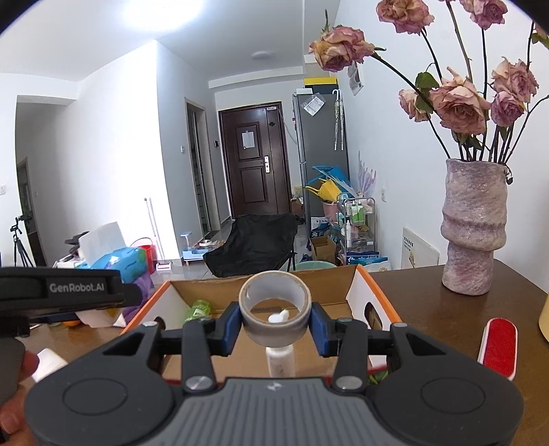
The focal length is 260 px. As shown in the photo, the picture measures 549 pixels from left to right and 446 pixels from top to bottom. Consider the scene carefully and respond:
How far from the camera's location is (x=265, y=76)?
3714mm

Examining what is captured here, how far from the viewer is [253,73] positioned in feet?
12.126

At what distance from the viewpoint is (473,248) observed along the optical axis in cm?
33.6

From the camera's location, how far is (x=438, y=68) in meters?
0.237

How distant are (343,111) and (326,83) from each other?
0.448 m

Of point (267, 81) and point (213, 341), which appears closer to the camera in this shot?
point (213, 341)

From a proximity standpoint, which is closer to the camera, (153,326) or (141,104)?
(153,326)

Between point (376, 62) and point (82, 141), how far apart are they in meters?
3.346

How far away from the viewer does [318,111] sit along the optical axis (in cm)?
257.7

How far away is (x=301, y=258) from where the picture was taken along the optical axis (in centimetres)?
257.6

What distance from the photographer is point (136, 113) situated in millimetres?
2251

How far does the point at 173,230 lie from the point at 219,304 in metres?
2.500

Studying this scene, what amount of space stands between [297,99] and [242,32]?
1.172 meters

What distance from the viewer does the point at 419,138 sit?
100.0 cm

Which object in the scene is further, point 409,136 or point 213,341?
point 409,136

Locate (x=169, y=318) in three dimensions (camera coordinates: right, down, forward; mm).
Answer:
(-169, 112, 370)

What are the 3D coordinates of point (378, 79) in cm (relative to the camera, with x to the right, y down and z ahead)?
(66.8, -109.4, 129.1)

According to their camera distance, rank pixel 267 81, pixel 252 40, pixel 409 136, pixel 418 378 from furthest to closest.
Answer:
pixel 267 81 → pixel 252 40 → pixel 409 136 → pixel 418 378

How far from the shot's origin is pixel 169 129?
256.4 centimetres

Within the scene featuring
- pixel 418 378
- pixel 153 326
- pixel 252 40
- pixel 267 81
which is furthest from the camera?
pixel 267 81

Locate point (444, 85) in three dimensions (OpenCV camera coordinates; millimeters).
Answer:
(190, -183, 195)

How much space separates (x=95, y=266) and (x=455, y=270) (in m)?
0.661

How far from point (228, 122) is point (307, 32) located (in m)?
2.436
